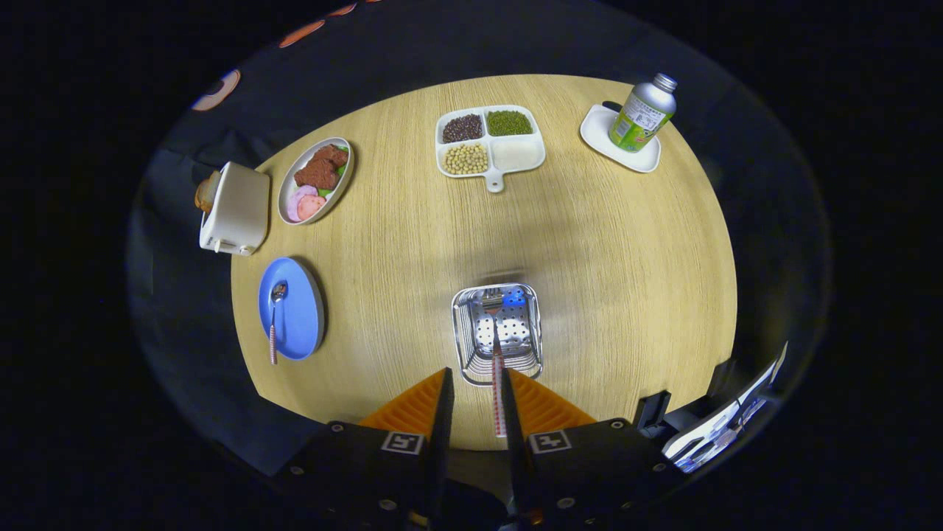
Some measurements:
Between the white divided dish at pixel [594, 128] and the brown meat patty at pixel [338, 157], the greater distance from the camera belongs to the brown meat patty.
